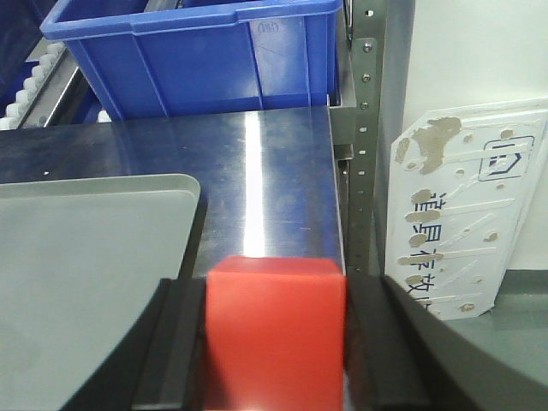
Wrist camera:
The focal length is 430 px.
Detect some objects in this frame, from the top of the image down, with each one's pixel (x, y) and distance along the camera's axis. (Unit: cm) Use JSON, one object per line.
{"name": "white panel", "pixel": [463, 52], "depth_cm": 76.4}
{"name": "blue plastic bin", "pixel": [201, 56], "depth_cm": 53.0}
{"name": "white panel", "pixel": [463, 181], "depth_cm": 89.7}
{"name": "gray tray", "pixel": [81, 260], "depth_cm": 41.2}

